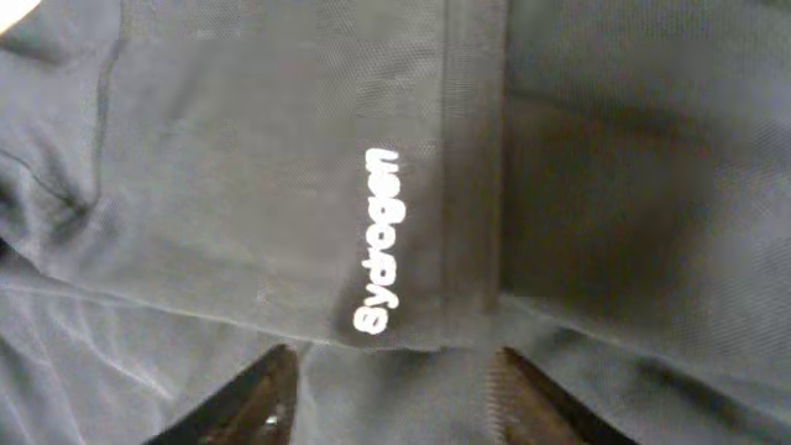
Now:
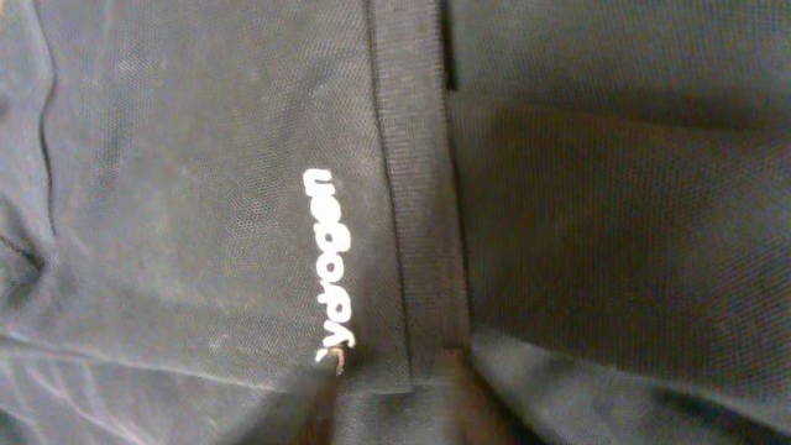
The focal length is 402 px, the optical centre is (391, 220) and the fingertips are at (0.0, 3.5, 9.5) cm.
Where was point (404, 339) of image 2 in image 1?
[442, 304]
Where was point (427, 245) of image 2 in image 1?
[471, 226]
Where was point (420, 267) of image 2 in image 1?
[463, 244]
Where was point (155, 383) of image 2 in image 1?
[181, 331]
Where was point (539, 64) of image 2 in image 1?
[585, 83]
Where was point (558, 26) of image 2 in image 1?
[601, 50]
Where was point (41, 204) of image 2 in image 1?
[88, 154]
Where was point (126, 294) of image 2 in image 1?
[171, 245]
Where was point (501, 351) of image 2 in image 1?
[515, 320]
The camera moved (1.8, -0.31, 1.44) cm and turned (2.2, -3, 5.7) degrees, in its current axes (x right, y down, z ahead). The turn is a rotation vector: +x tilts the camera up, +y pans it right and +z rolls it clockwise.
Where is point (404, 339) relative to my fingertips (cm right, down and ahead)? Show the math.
Same point in image 1: (442, 304)
Lens distortion: small
Corrected for the turn = (442, 304) rotated by (-2.2, 3, -5.7) degrees = (473, 314)
Parallax in x = 473 - 404 = 69 px
Pixels from centre = 473 - 391 = 82 px
Depth = (focal length · move right - pixels from centre · move ahead) / parallax = (402 · 1.8 - 82 · 1.44) / 69 = (723.6 - 118.08) / 69 = 605.52 / 69 = 8.8 cm
Right of the camera = (x - centre x) · depth / focal length = (404 - 391) · 8.8 / 402 = 0.3 cm
Down from the camera = (y - centre y) · depth / focal length = (339 - 220) · 8.8 / 402 = 2.6 cm
Offset = (right, down, depth) - fingertips = (0.3, 2.6, 8.8) - (0.0, 3.5, 9.5) = (0.3, -0.9, -0.7) cm
Between the fingers? maybe
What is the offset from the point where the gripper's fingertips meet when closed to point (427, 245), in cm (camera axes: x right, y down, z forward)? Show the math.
Same point in image 1: (471, 226)
Lens distortion: small
Corrected for the turn = (471, 226) rotated by (-2.2, 3, -5.7) degrees = (494, 232)
Parallax in x = 494 - 427 = 67 px
Pixels from centre = 494 - 391 = 103 px
Depth = (focal length · move right - pixels from centre · move ahead) / parallax = (402 · 1.8 - 103 · 1.44) / 67 = (723.6 - 148.32) / 67 = 575.28 / 67 = 8.6 cm
Right of the camera = (x - centre x) · depth / focal length = (427 - 391) · 8.6 / 402 = 0.8 cm
Down from the camera = (y - centre y) · depth / focal length = (245 - 220) · 8.6 / 402 = 0.5 cm
Offset = (right, down, depth) - fingertips = (0.8, 0.5, 8.6) - (0.0, 3.5, 9.5) = (0.8, -3.0, -0.9) cm
Between the fingers? no
